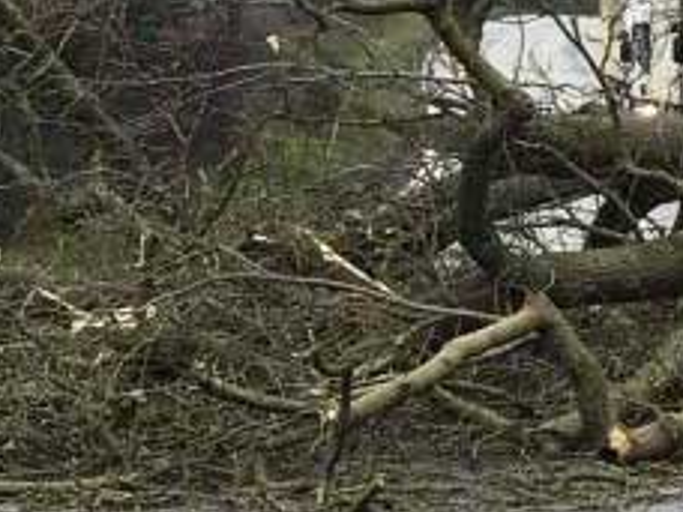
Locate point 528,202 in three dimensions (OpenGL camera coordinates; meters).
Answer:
(0.95, 0.27, -14.82)

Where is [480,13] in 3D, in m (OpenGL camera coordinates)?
(0.66, 1.16, -13.93)

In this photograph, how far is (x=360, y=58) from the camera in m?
17.1

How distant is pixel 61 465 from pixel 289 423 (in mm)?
869

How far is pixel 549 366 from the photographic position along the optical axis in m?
12.7

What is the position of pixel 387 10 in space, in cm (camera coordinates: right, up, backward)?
(22, 114, -1368)

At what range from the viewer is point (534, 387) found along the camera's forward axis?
1261 cm

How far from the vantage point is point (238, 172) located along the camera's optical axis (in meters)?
14.1

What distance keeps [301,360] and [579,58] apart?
4234mm

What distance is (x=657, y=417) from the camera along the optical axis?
1181 cm

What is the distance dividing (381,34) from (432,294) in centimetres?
384

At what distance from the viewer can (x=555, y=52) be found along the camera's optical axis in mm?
16826

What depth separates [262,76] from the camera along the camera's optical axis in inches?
608

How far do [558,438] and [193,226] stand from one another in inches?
108

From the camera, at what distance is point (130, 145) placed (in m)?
15.5

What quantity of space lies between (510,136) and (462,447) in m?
2.43

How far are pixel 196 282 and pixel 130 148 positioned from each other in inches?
124

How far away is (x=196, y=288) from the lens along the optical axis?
40.3 ft
